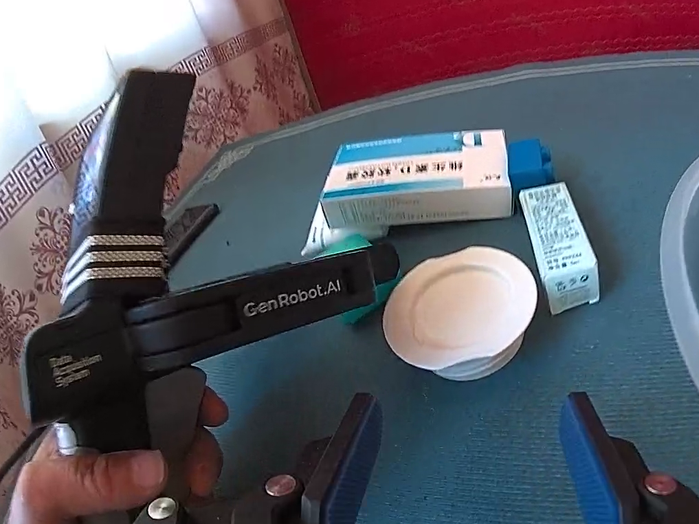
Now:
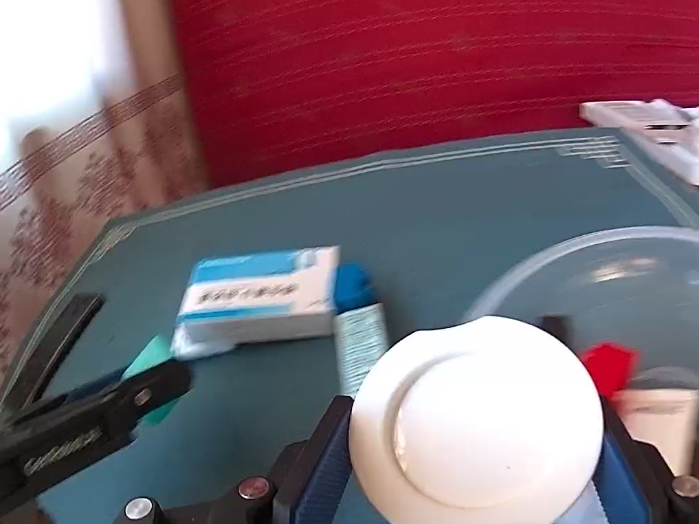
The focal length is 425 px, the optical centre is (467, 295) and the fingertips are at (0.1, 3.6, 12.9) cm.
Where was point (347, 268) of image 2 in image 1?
[522, 145]
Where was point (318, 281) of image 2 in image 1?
[490, 158]
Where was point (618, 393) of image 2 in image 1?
out of view
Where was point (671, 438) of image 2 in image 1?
out of view
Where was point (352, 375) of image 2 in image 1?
[550, 250]
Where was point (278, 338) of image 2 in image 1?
[439, 219]
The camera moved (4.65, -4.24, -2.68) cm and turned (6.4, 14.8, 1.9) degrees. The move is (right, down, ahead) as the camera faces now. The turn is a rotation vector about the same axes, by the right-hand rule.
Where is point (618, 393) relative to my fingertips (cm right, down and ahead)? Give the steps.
Same point in image 1: out of view, so can't triangulate
Depth ≈ 16.9 cm
Right of the camera ≈ 6.4 cm
Down from the camera ≈ 4.2 cm
Offset = (right, down, depth) - fingertips = (6.4, 4.2, 16.9) - (0.1, 3.6, 12.9) = (6.3, 0.6, 4.0) cm
Would the fingertips close on that exact spot? no
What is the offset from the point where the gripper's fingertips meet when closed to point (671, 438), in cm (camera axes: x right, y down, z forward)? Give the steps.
Same point in image 1: out of view, so can't triangulate
Depth ≈ 15.0 cm
Right of the camera ≈ 8.2 cm
Down from the camera ≈ 5.7 cm
Offset = (right, down, depth) - fingertips = (8.2, 5.7, 15.0) - (0.1, 3.6, 12.9) = (8.1, 2.1, 2.1) cm
Would the fingertips close on that exact spot? no
